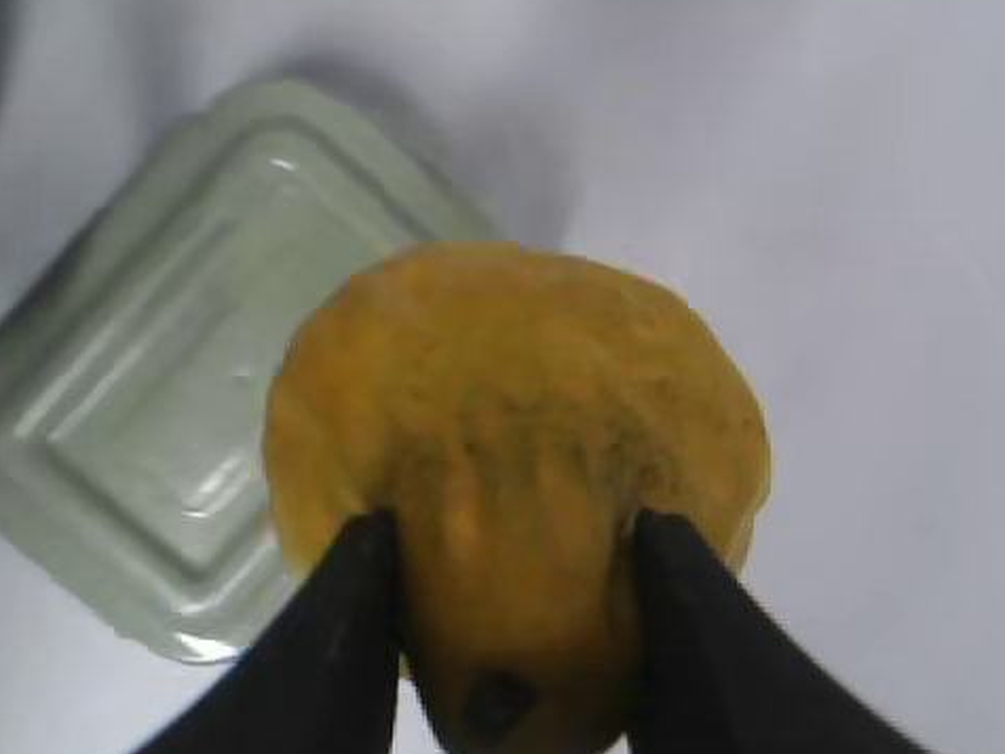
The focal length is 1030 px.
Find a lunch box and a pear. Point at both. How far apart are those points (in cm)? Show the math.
Lunch box: at (163, 410), depth ≈ 26.4 cm
Pear: at (518, 410), depth ≈ 12.0 cm
Gap in the image plane ≈ 9.1 cm
Depth gap = 26.4 - 12.0 = 14.4 cm
Distance = sqrt(gap in the image plane^2 + depth gap^2) = sqrt(9.1^2 + 14.4^2) = 17.0 cm
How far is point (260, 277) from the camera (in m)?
0.262
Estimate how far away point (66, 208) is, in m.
0.313
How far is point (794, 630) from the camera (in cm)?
34.5
